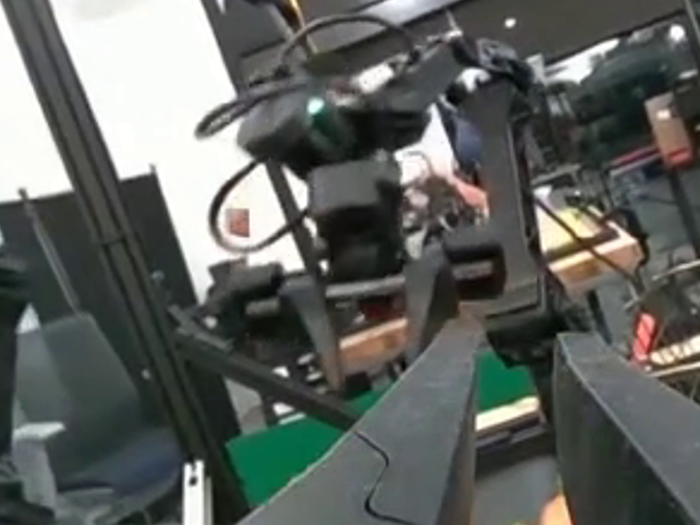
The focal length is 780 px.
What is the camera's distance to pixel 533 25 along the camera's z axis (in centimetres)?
439.8

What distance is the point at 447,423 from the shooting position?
7.7 centimetres

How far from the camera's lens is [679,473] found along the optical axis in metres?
0.065

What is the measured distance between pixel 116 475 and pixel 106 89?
1.713m

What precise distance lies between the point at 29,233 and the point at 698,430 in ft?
12.913

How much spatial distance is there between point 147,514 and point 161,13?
217.5 cm

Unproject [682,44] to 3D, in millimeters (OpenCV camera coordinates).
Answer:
(1918, -1263, 4252)

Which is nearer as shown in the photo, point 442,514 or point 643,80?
point 442,514

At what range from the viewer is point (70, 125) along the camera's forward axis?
0.792 metres

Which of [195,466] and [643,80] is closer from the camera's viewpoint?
[195,466]

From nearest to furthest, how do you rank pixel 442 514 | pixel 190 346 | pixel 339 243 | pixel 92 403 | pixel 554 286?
1. pixel 442 514
2. pixel 339 243
3. pixel 554 286
4. pixel 190 346
5. pixel 92 403

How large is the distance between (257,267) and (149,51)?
133.55 inches

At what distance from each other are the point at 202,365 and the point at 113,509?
2.644 meters

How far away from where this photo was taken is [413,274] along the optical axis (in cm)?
50.4

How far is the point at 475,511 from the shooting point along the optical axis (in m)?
0.670

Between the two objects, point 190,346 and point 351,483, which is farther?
point 190,346

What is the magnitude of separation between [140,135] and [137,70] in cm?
29.5

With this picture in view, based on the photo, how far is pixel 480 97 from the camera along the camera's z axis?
2.455 ft

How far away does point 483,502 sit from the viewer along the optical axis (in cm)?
68.5

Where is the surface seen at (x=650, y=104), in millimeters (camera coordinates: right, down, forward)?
(1644, -865, 4056)

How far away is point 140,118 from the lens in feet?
12.148

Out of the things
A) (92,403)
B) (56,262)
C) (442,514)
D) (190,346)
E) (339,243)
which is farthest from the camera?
(56,262)

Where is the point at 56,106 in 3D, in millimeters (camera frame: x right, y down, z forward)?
(-279, -151, 792)
